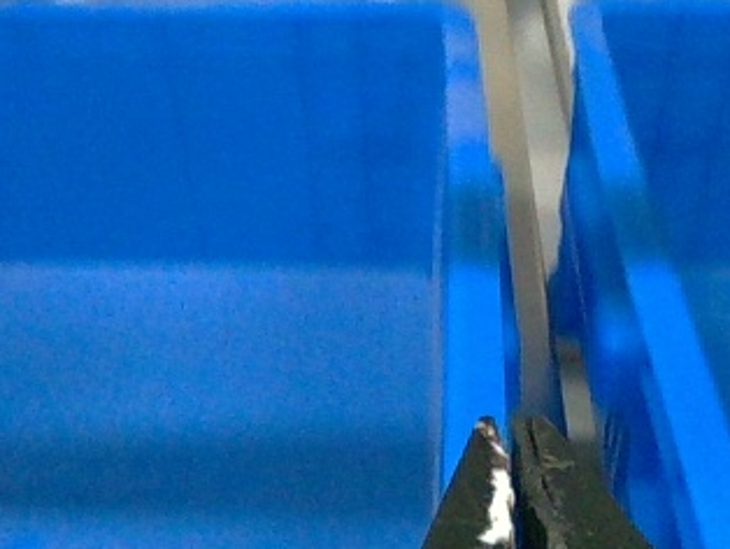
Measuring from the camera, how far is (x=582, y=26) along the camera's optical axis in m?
0.39

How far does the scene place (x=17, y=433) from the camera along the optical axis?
448mm

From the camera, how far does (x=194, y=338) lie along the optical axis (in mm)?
479

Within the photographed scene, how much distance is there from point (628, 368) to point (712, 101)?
0.718 feet

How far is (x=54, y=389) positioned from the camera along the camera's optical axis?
0.46 m

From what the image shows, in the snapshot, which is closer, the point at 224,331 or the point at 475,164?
the point at 475,164

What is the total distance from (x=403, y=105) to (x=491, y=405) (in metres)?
0.23

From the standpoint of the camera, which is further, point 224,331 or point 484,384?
point 224,331

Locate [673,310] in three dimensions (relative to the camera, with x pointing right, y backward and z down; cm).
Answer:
(8.5, -25.6, 1.0)

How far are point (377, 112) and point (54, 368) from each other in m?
0.20

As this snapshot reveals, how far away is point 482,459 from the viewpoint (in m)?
0.09

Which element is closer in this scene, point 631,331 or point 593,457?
point 631,331

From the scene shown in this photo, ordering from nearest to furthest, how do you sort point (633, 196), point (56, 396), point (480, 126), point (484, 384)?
point (484, 384) < point (633, 196) < point (480, 126) < point (56, 396)

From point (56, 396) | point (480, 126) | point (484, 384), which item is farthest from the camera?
point (56, 396)

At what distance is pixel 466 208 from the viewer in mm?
305

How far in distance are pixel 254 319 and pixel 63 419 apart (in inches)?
3.97

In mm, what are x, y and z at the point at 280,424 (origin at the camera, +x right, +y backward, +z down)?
(-38, -438, 69)

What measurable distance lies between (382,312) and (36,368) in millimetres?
171

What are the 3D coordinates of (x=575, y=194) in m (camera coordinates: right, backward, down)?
(0.081, -0.356, -0.031)

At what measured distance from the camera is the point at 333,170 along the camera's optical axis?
46.7cm

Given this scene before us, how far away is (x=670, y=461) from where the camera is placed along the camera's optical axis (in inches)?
8.66

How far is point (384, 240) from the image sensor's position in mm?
490
